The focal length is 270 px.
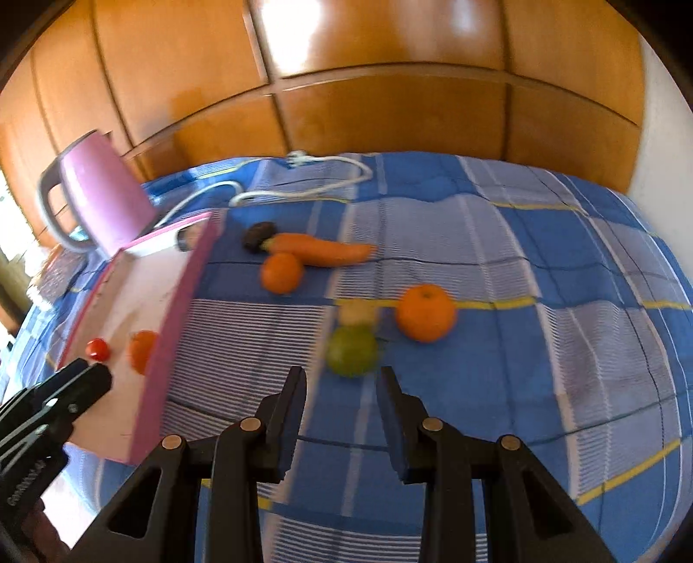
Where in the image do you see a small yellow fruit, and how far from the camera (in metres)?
[357, 312], 0.181 metres

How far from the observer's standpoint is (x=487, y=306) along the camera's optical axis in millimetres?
185

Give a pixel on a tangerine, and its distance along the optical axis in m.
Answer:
[282, 272], 0.215 m

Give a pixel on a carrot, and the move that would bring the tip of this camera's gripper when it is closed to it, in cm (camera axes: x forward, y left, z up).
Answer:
(322, 249), offset (10.2, 1.7, 8.3)

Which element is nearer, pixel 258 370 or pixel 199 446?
pixel 199 446

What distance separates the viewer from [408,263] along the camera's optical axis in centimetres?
22.6

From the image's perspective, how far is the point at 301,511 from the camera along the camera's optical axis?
0.369 ft

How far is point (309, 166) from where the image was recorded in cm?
37.7

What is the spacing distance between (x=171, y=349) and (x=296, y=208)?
0.212 metres

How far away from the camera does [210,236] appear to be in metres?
0.291

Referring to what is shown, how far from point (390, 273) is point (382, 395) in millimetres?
137

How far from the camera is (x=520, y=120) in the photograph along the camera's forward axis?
29.6 centimetres

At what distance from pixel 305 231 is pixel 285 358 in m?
0.150

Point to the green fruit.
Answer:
[352, 350]

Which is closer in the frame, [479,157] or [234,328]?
[234,328]

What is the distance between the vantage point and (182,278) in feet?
0.729

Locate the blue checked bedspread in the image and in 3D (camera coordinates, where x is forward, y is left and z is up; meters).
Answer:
[541, 346], at (0.150, -0.144, -0.032)

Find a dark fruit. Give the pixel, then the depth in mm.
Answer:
(259, 234), 264 mm

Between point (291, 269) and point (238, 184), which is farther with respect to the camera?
point (238, 184)

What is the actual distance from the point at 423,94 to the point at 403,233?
0.277 m

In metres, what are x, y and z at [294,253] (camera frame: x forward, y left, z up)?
(0.234, 0.041, 0.044)

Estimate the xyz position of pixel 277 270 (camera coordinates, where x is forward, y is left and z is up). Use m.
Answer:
(0.215, 0.052, 0.027)

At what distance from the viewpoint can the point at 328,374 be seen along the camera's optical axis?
0.172 meters
